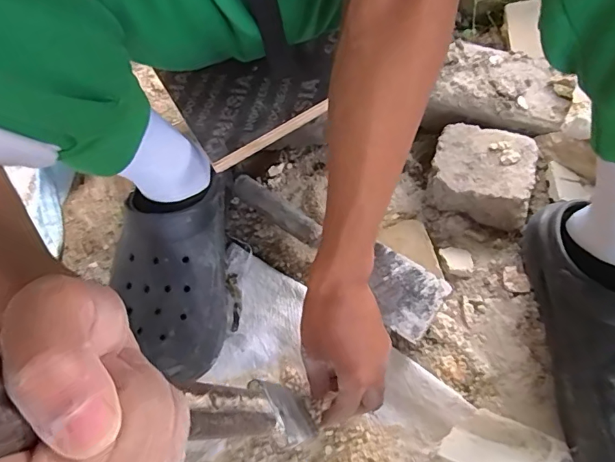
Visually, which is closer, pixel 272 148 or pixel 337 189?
pixel 337 189

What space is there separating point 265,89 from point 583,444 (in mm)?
421

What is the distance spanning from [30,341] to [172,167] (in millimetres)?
303

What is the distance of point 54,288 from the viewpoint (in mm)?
167

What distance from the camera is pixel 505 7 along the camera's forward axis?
60.6 centimetres

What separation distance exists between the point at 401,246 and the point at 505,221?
114 mm

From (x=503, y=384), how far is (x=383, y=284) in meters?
0.144

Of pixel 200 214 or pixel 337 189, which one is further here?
pixel 200 214

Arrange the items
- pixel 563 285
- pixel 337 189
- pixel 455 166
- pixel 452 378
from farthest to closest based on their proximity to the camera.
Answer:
pixel 455 166 → pixel 452 378 → pixel 563 285 → pixel 337 189

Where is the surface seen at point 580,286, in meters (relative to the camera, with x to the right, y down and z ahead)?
(0.228, 0.044, 0.372)

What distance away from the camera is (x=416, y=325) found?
444 mm

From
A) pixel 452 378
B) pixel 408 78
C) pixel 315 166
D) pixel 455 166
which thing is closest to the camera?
pixel 408 78

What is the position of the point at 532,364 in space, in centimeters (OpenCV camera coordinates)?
(21.2, 12.3, 42.9)

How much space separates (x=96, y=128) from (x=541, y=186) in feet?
1.462

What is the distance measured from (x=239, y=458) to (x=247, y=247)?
0.209 m

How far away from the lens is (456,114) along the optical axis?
0.520m

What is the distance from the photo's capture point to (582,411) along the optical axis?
362mm

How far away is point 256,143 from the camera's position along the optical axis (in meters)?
0.444

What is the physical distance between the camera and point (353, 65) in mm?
294

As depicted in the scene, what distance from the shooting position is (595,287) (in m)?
0.363

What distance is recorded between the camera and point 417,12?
26.0 cm

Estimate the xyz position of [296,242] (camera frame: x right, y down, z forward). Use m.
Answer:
(-0.011, 0.010, 0.535)

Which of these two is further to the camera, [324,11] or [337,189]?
[324,11]
